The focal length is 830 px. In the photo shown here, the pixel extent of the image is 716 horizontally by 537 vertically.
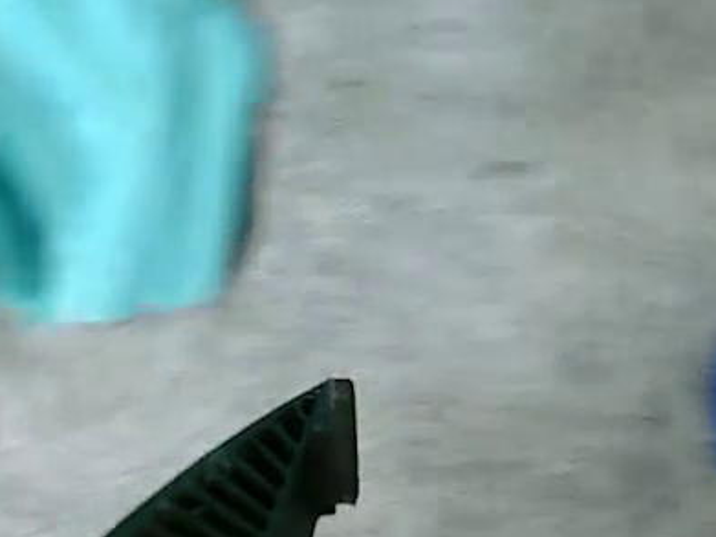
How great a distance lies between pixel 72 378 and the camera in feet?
0.693

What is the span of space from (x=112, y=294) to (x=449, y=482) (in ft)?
0.341

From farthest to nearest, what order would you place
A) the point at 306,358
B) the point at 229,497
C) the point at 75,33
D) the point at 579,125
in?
1. the point at 306,358
2. the point at 579,125
3. the point at 75,33
4. the point at 229,497

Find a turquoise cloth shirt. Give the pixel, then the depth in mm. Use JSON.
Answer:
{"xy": [6, 76], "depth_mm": 161}

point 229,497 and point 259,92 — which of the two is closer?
point 229,497

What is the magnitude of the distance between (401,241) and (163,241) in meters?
0.054

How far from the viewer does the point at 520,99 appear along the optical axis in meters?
0.176

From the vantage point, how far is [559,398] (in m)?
0.210

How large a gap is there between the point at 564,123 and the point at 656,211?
0.031 metres

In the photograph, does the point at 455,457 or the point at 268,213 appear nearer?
the point at 268,213

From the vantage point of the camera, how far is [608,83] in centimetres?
17.4

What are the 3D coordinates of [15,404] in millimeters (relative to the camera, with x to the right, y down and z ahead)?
(-87, 34, 215)

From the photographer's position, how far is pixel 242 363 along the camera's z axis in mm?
208

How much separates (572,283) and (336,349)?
59mm

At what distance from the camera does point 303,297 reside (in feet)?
0.654

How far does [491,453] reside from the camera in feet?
0.716

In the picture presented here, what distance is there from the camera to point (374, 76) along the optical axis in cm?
17.5

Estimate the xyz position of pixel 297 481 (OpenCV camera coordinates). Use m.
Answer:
(-0.008, 0.028, 0.110)
